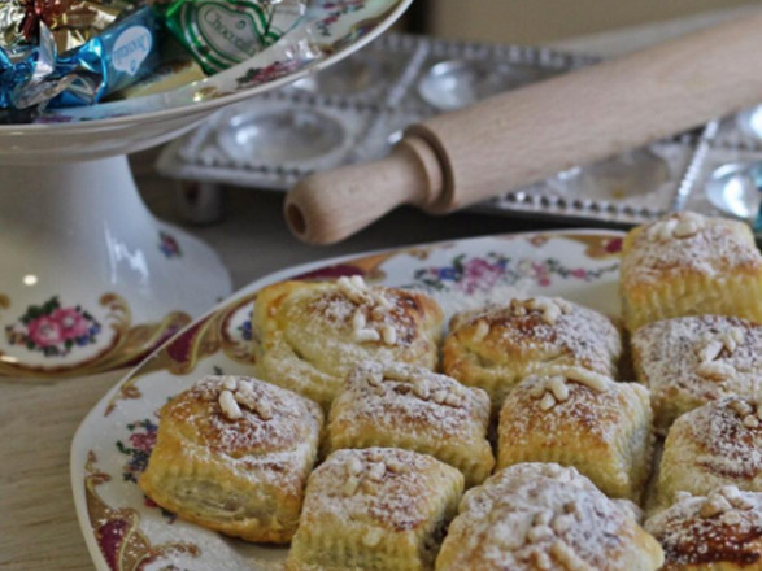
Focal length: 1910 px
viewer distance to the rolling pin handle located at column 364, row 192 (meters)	0.70
